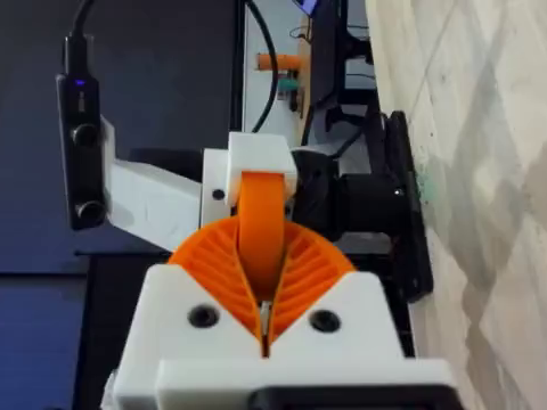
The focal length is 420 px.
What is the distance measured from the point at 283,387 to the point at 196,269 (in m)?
0.053

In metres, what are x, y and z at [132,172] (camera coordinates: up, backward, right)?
(0.020, -0.253, -0.087)

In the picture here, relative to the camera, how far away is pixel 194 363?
9.0 cm

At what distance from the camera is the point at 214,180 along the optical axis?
219 mm

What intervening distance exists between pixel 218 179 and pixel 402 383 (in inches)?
5.93

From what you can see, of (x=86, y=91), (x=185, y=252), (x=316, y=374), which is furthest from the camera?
(x=86, y=91)

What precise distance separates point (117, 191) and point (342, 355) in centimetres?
20.2

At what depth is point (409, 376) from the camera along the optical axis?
9.1 centimetres

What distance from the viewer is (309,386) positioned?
0.290ft

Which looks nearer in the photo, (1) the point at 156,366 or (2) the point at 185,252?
(1) the point at 156,366

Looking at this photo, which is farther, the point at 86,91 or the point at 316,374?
the point at 86,91

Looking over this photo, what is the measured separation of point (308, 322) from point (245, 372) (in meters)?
0.027

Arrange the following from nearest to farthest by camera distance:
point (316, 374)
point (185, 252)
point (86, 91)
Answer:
point (316, 374) → point (185, 252) → point (86, 91)

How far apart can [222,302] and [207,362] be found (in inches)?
1.19

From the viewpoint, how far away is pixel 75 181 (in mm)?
255

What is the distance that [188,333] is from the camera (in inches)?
4.18

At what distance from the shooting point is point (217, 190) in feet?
0.724

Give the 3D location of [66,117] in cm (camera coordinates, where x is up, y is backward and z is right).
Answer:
(5.1, -24.0, -12.2)

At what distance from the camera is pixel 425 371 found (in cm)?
9.2

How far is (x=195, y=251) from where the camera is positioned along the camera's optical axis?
13.6cm

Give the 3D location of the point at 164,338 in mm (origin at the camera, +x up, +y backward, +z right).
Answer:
(-33, -104, -27)
